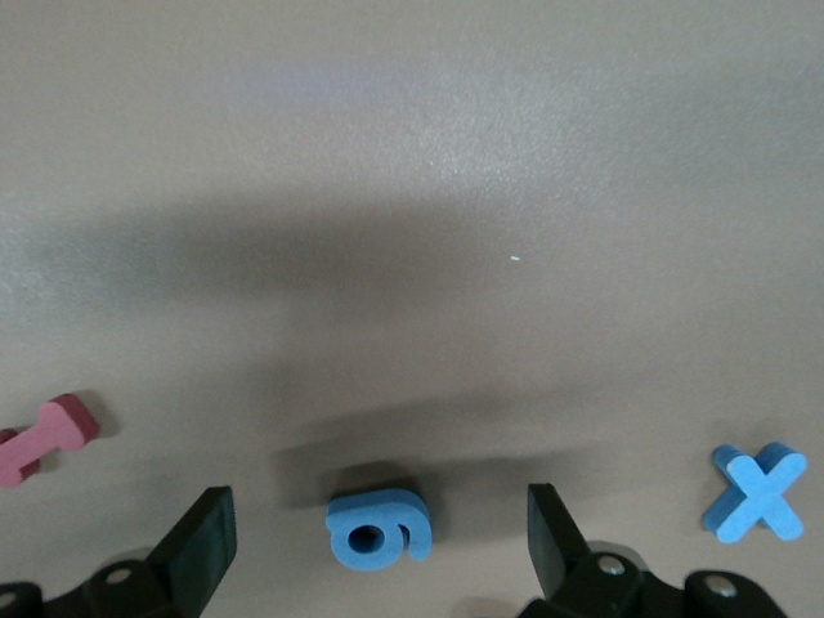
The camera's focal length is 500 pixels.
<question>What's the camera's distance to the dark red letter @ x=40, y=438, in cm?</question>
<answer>roughly 14.9 centimetres</answer>
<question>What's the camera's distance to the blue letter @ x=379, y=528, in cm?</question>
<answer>roughly 15.7 centimetres</answer>
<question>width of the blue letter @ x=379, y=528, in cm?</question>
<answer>roughly 3.3 centimetres</answer>
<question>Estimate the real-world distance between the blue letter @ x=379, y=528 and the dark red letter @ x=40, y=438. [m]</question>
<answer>roughly 0.107 metres</answer>
